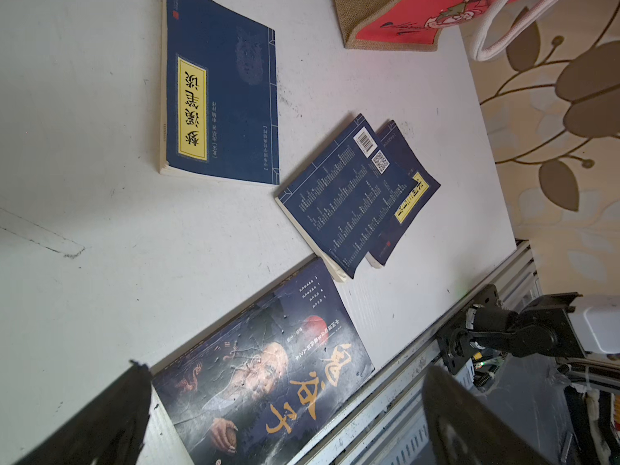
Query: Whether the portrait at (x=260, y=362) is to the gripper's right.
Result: no
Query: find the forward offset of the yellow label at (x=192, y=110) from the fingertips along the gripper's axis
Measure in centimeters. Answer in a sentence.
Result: Depth-wise, along the approach, the yellow label at (x=192, y=110) lies in front of the fingers by 23.2 cm.
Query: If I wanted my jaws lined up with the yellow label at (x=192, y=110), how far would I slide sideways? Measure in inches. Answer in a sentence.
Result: Lining my fingers up with the yellow label at (x=192, y=110) takes a sideways move of 3.7 in to the left.
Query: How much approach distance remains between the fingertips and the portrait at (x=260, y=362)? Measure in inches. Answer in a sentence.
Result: Depth-wise, along the approach, the portrait at (x=260, y=362) lies in front of the fingers by 5.1 in.
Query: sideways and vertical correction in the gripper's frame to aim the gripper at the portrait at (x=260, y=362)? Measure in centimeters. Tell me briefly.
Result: Go 2.8 cm to the left and 16.0 cm down.
